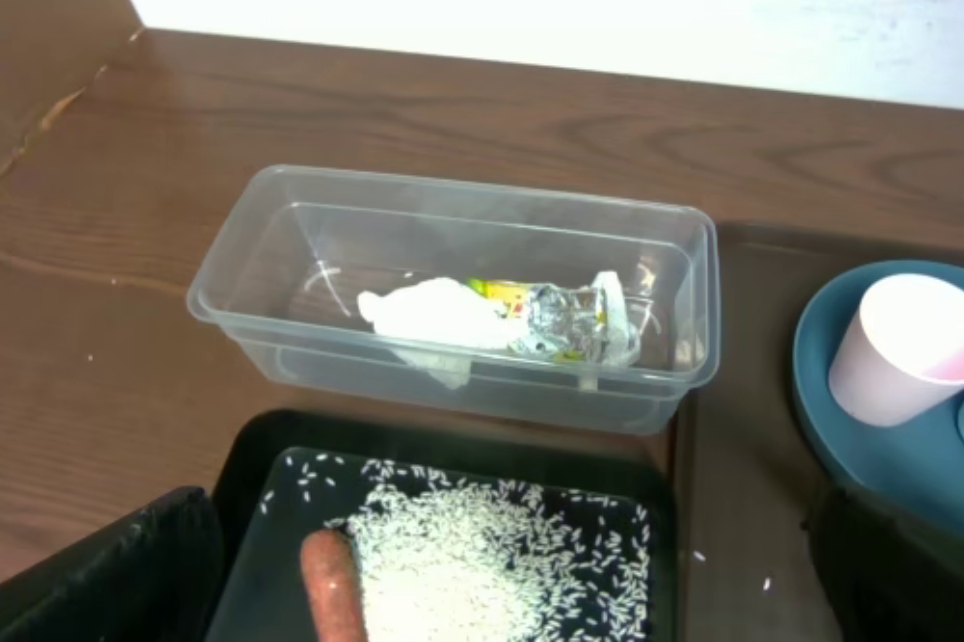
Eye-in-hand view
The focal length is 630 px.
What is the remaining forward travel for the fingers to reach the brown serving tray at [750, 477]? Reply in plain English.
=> In the gripper's forward direction, the gap from the tips to the brown serving tray at [750, 477] measures 23.8 cm.
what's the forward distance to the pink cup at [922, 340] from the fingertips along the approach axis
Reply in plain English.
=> The approach-axis offset between the TCP and the pink cup at [922, 340] is 25.9 cm.
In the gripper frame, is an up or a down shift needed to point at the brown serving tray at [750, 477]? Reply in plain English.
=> In gripper coordinates, pointing straight at the brown serving tray at [750, 477] requires the gripper to move down.
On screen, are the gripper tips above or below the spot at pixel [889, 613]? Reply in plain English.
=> The gripper tips appear above the spot at pixel [889, 613] in the shot.
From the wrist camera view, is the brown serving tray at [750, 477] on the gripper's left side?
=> no
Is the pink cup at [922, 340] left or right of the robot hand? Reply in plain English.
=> The side of the gripper that the pink cup at [922, 340] is on is the right.
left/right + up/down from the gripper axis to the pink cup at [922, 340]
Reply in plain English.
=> The in-plane displacement from the gripper axis to the pink cup at [922, 340] amounts to 25.2 cm right and 11.9 cm down.
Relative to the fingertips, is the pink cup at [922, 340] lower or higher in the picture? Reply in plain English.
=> The pink cup at [922, 340] is higher in the picture.
